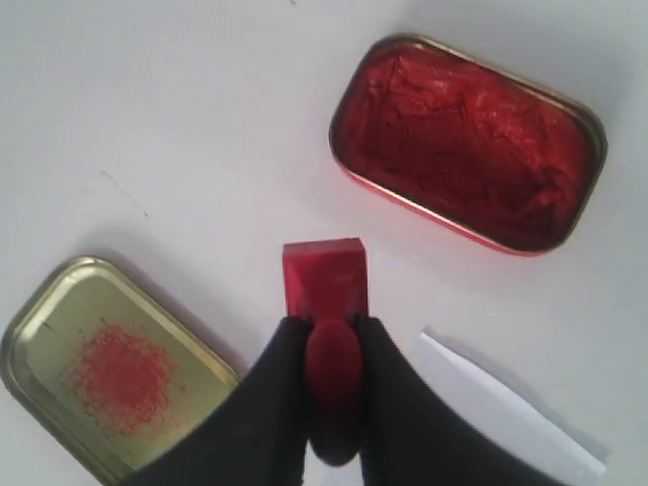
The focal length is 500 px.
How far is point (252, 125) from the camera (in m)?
0.29
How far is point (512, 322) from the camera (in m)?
0.26
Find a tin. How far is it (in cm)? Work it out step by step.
Location: (104, 369)
Opposite edges: (48, 429), (164, 310)
Size in the image = √((164 - 48)² + (429 - 310)²) = 166 px
Real size ≈ 8.9 cm
Distance = focal length × real size / size in the image = 500 × 8.9 / 166 = 26.8 cm
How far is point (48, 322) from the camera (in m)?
0.28
